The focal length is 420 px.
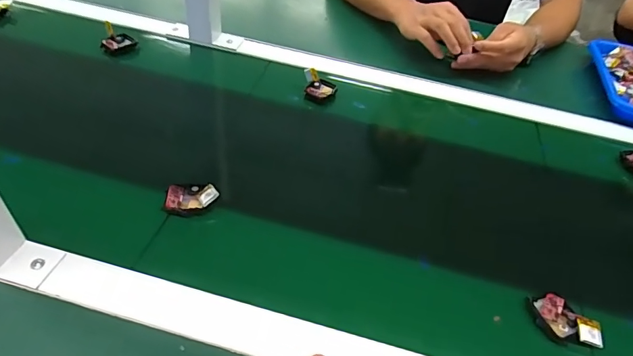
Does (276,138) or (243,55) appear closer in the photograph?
(243,55)

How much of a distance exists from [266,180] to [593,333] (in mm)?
698

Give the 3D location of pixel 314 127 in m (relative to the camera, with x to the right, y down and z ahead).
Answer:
(-0.004, -0.113, 0.940)

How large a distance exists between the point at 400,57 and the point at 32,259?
65.4 centimetres

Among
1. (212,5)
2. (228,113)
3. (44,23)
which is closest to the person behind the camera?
(212,5)

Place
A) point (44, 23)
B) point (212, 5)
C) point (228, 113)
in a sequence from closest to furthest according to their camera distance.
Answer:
1. point (212, 5)
2. point (44, 23)
3. point (228, 113)

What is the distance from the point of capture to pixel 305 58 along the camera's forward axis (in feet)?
2.169

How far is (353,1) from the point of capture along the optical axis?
81.4 centimetres

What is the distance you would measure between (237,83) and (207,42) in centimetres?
7.6

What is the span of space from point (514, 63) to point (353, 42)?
1.005 ft

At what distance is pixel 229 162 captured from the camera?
3.048 ft

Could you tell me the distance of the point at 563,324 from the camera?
0.371 meters

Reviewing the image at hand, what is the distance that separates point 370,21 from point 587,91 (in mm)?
396

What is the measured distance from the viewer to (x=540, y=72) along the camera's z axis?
74.4cm

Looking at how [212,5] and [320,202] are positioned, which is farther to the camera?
[320,202]

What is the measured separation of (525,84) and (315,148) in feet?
1.438

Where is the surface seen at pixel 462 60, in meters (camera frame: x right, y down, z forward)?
(0.230, -0.184, 0.658)

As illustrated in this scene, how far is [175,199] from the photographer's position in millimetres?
428

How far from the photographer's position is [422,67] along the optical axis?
772 millimetres

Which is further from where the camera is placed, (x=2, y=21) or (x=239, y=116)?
(x=239, y=116)

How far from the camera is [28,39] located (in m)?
0.693

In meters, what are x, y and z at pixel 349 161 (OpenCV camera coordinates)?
(0.076, -0.038, 0.970)

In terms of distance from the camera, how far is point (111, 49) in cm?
61.7
